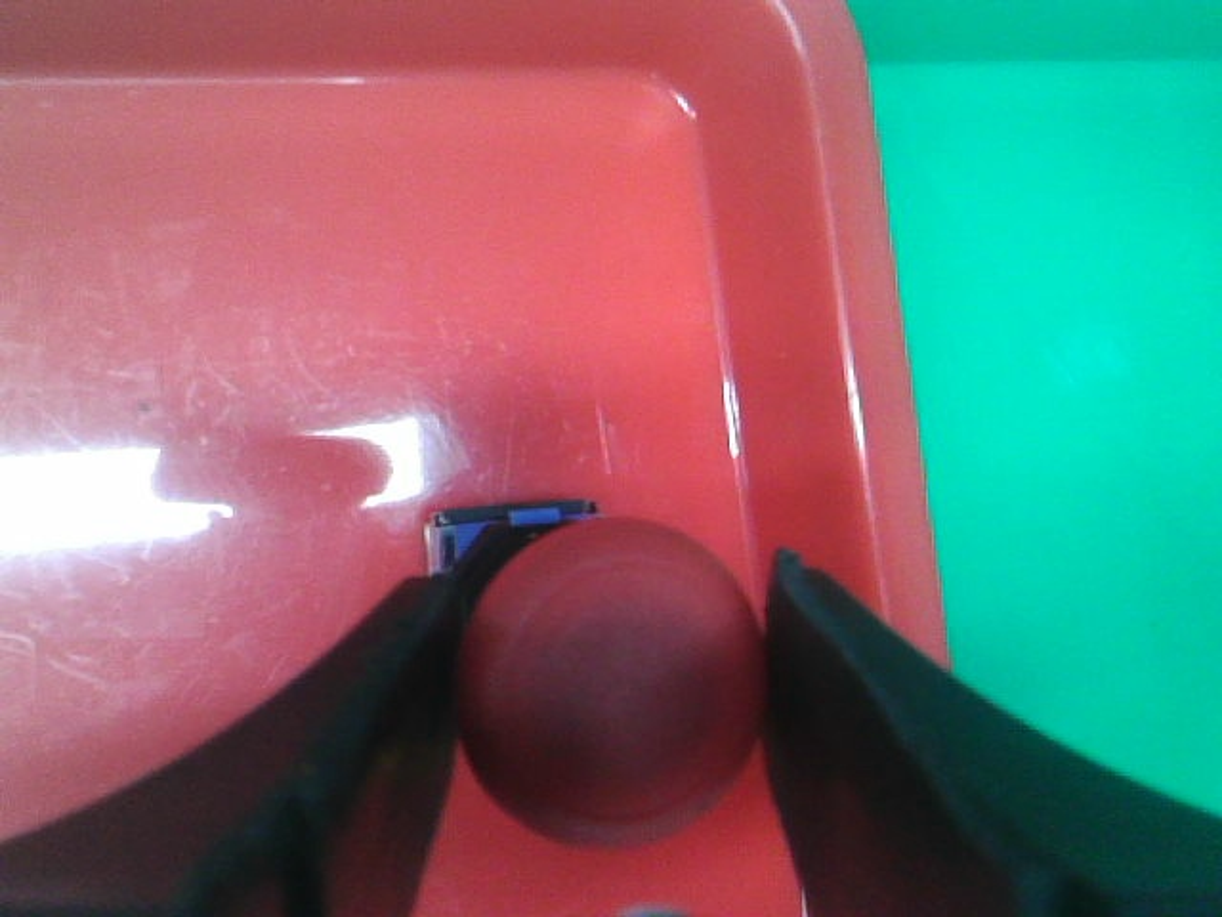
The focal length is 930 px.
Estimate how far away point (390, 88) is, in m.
0.180
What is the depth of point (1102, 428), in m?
0.229
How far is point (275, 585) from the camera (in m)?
0.167
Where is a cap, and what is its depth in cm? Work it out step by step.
Position in the image: (611, 694)
Opposite edges: (611, 518), (611, 843)
Size in the image = 843 - 518 = 325 px
Physical size ≈ 3.7 cm
Distance from the camera = focal length * physical size / size in the image = 930 * 3.7 / 325 = 10.6 cm
